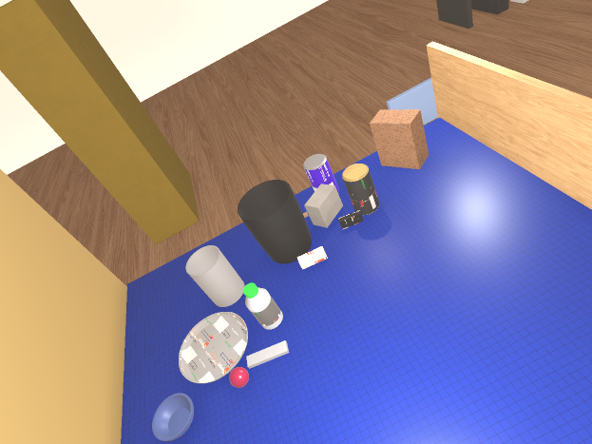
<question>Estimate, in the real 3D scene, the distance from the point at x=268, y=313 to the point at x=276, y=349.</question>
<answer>around 3.0 inches</answer>
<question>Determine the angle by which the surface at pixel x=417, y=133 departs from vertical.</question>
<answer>around 0 deg</answer>
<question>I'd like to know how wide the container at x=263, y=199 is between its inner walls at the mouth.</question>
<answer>around 5.3 inches</answer>
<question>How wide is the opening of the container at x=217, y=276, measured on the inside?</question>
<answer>around 3.3 inches</answer>
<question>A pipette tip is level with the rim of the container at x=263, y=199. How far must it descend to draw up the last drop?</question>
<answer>around 6.4 inches</answer>
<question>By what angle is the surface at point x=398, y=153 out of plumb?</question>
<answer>around 0 deg</answer>
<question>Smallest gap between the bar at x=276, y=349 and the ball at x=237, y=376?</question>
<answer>around 0.4 inches</answer>
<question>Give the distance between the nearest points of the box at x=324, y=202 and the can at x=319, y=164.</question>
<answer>around 0.3 inches</answer>
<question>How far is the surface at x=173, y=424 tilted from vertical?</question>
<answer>around 89 deg</answer>
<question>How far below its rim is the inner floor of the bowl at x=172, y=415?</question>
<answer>around 1.0 inches</answer>
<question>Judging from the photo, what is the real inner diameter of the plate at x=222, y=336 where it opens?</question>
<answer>around 6.7 inches</answer>
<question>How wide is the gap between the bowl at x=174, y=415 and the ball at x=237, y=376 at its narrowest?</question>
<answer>around 3.4 inches</answer>
